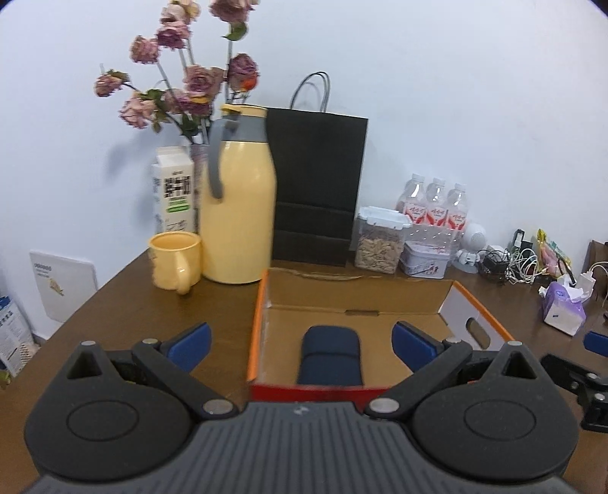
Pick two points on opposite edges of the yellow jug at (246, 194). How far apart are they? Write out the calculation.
True size ≈ 13.0 cm
Edges: (200, 192), (275, 196)
Size in the image = √((275 − 200)² + (196 − 192)²) = 75 px
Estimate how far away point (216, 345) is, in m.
0.34
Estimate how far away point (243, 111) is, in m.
0.41
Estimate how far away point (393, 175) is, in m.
0.67
